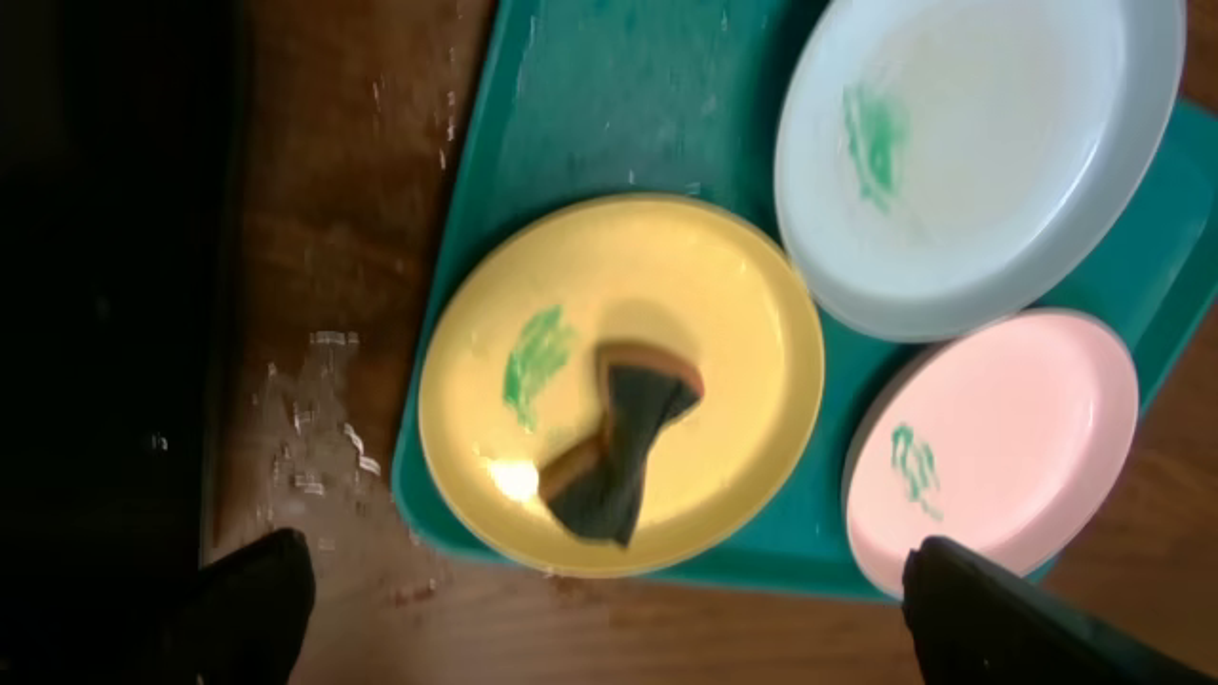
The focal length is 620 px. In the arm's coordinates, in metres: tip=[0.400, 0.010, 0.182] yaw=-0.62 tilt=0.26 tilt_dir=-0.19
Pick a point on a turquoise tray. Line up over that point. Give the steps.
Turquoise tray: pixel (632, 88)
Going straight down, the gripper lands at: (509, 281)
Gap right in the image ~ 0.053 m
Gap up in the image ~ 0.077 m
Image right, in the arm's axes = (cos(yaw), sin(yaw)) = (cos(-0.62), sin(-0.62)) = (0.814, -0.581)
Image up, in the arm's axes = (-sin(yaw), cos(yaw)) = (0.581, 0.814)
Move = gap right * image right + gap up * image up = 0.053 * (0.814, -0.581) + 0.077 * (0.581, 0.814) = (0.088, 0.032) m
New position = tip + move = (0.400, 0.010) + (0.088, 0.032) = (0.488, 0.042) m
Distance to move = sqrt(0.088**2 + 0.032**2) = 0.094 m
Already lined up (within 0.02 m)? 0.094 >= 0.02, so no
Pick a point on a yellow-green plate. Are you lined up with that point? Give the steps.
Yellow-green plate: pixel (636, 267)
Going straight down, the gripper lands at: (509, 281)
Gap right in the image ~ 0.056 m
Gap up in the image ~ 0.004 m
Image right, in the arm's axes = (cos(yaw), sin(yaw)) = (cos(-0.62), sin(-0.62)) = (0.814, -0.581)
Image up, in the arm's axes = (-sin(yaw), cos(yaw)) = (0.581, 0.814)
Move = gap right * image right + gap up * image up = 0.056 * (0.814, -0.581) + 0.004 * (0.581, 0.814) = (0.048, -0.029) m
New position = tip + move = (0.400, 0.010) + (0.048, -0.029) = (0.448, -0.019) m
Distance to move = sqrt(0.048**2 + (-0.029)**2) = 0.056 m
Lined up (within 0.02 m)? 0.056 >= 0.02, so no
